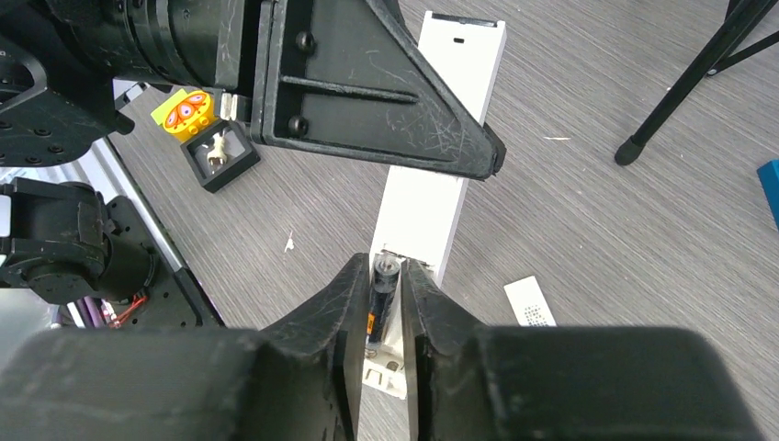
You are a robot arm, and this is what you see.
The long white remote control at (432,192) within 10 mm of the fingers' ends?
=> nope
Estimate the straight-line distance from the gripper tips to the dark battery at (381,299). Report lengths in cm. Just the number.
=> 1.3
